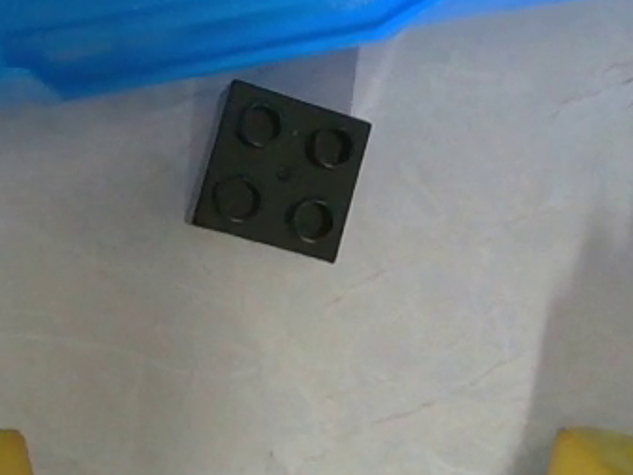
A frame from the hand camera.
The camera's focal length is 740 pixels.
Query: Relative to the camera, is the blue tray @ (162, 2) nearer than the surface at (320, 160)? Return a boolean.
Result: True
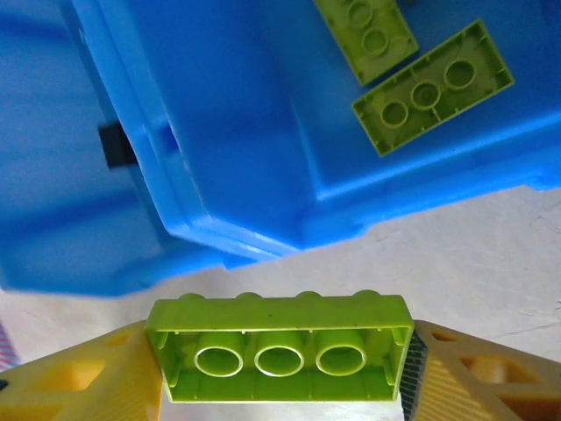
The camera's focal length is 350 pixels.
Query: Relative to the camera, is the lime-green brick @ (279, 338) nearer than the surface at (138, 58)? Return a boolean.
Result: True
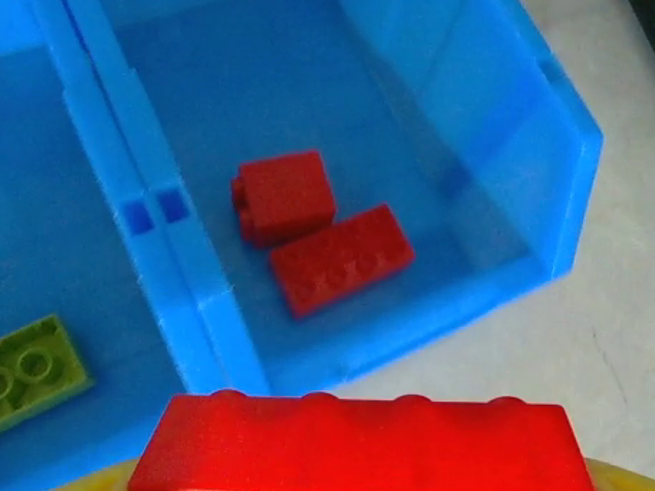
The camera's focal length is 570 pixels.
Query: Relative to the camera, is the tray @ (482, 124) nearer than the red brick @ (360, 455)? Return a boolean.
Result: False
